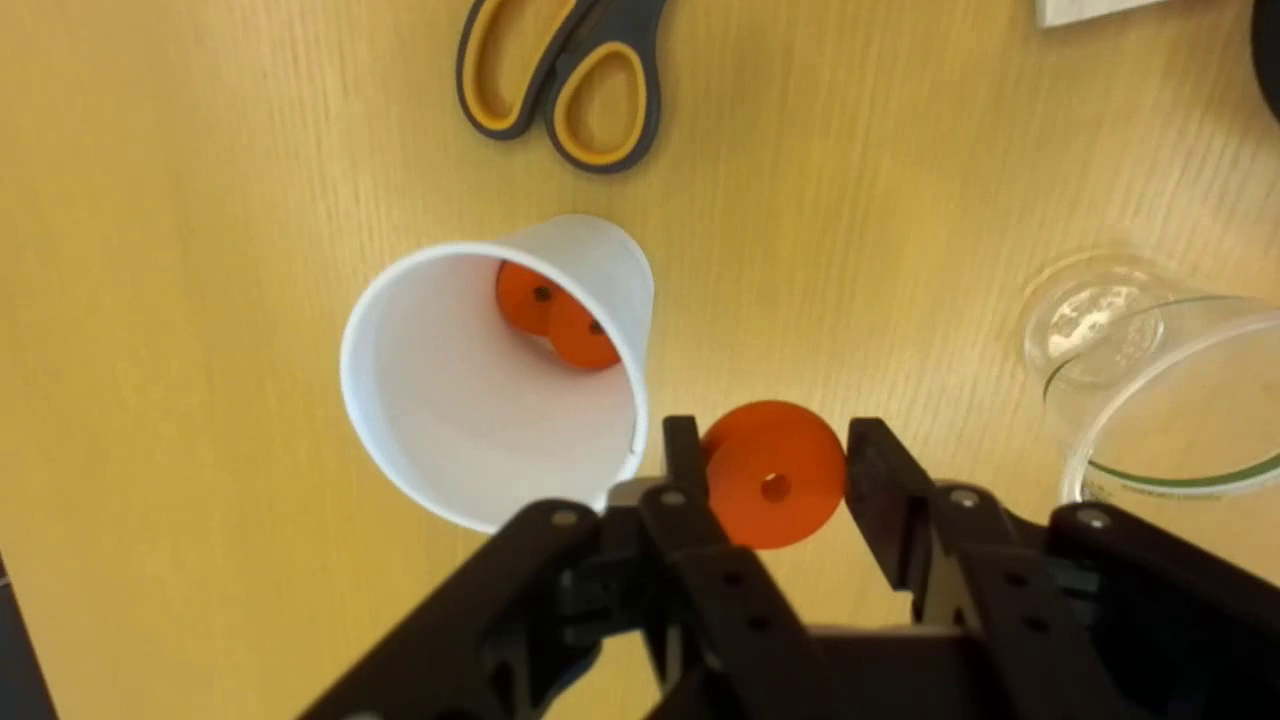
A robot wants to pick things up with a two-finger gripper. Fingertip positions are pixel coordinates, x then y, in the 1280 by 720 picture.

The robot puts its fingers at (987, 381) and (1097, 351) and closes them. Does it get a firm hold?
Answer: No

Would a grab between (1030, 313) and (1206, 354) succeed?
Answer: No

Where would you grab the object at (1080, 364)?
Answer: [[985, 412], [1144, 436]]

